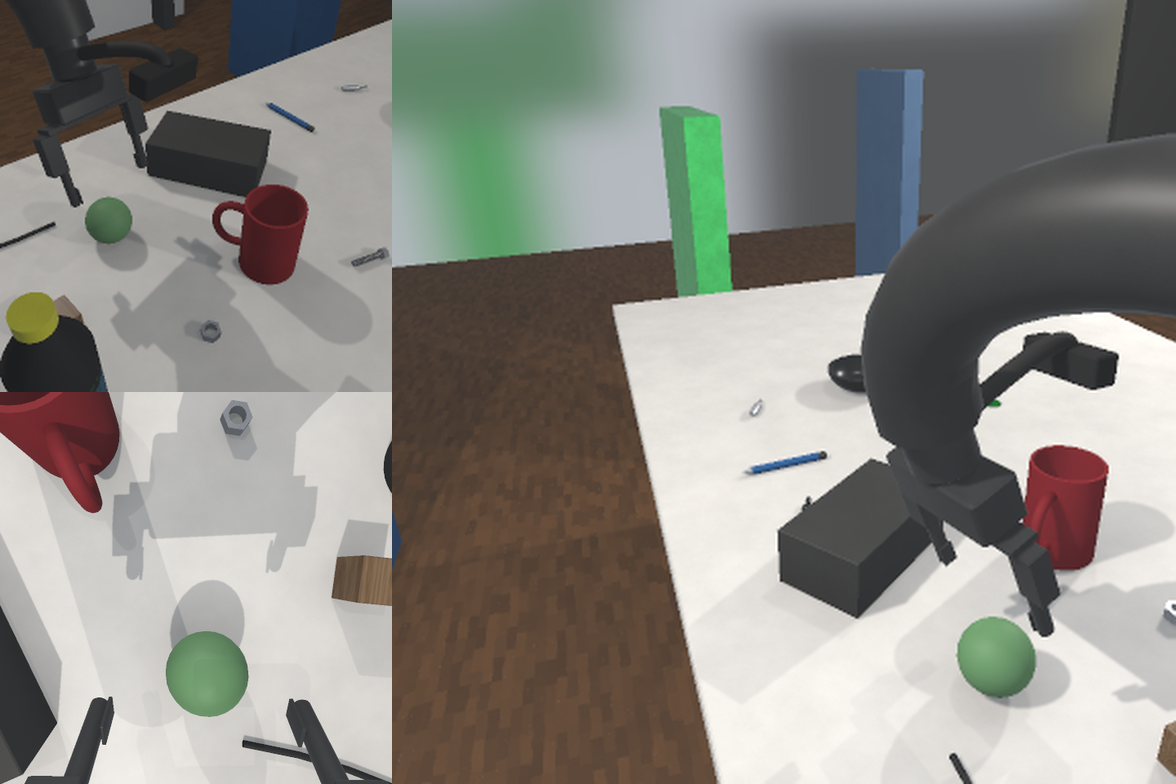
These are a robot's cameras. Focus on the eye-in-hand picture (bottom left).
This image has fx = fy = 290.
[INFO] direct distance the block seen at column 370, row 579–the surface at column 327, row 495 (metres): 0.07
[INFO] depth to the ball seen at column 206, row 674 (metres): 0.18
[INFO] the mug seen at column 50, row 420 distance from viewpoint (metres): 0.13
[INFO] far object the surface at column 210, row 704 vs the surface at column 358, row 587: surface at column 358, row 587
